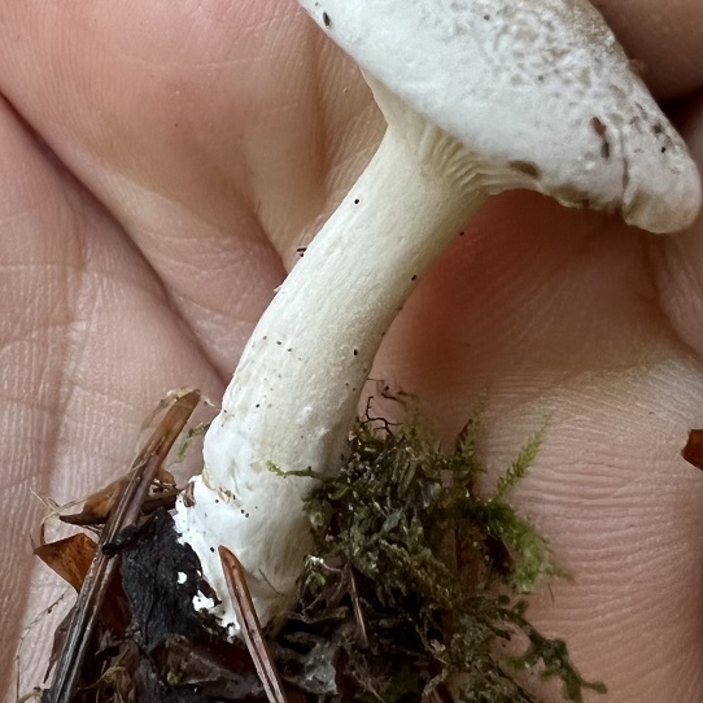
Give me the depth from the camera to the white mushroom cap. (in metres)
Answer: 0.060 meters.
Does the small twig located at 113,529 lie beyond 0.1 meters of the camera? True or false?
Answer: false
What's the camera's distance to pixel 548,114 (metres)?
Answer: Close to 0.060 meters.
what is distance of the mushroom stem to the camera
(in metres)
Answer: I'd estimate 0.071 meters.
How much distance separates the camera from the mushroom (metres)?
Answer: Depth: 0.068 meters.
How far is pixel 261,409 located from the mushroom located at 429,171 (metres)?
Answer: Looks like 0.018 meters.
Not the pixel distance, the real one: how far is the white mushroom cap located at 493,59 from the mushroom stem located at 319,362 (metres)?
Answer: Just about 0.022 meters.
